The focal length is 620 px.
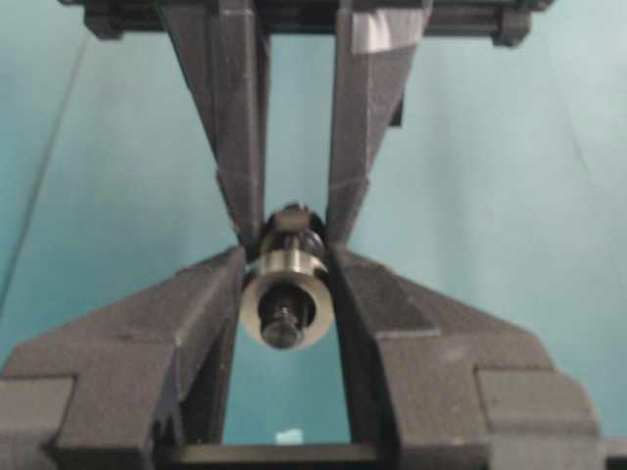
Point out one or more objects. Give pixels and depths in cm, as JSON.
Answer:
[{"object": "silvery washer", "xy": [286, 298], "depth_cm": 14.1}]

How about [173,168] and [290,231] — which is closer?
[290,231]

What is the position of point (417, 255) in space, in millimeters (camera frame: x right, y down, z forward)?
(58, 12, 313)

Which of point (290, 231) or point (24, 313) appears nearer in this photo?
point (290, 231)

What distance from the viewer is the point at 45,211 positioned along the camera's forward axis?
12.63 inches

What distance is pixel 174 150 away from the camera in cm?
34.6

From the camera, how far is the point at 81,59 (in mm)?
388

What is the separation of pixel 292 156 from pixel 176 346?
0.873 ft

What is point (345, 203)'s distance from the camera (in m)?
0.157

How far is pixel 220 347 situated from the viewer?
127mm

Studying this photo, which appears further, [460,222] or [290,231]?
[460,222]

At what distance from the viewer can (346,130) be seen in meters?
0.149

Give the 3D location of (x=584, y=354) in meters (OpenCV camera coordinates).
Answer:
(0.129, 0.057, 0.285)

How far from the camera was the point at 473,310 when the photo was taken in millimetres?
107

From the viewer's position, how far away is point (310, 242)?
15.3 centimetres

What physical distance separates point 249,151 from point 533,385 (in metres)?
0.095

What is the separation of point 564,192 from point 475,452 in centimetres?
29.8

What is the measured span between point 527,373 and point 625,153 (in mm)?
325
